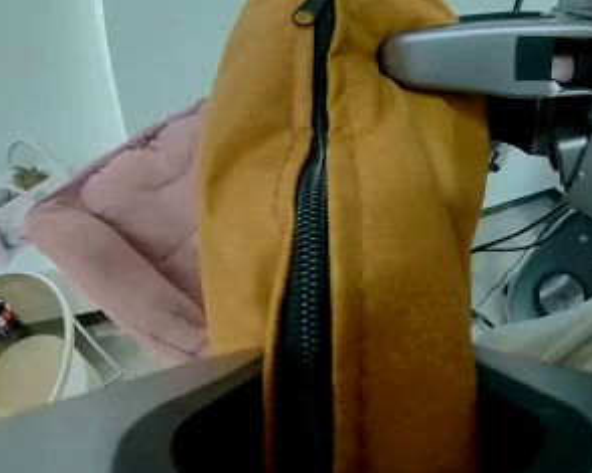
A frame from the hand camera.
From the lens, the pink seat @ (115,236) is about 52.4 cm away.
From the camera's viewpoint, the closer of the spot at (325,43) and the spot at (182,357) is the spot at (325,43).
Of the spot at (184,351) and the spot at (111,33), the lower depth value goes to the spot at (184,351).
Looking at the spot at (154,1) and the spot at (321,21), the one further back is the spot at (154,1).
The depth of the spot at (184,280) is 65.4 cm.
Measured point to point, the pink seat @ (115,236) and the spot at (184,351) are 23.3 cm apart.
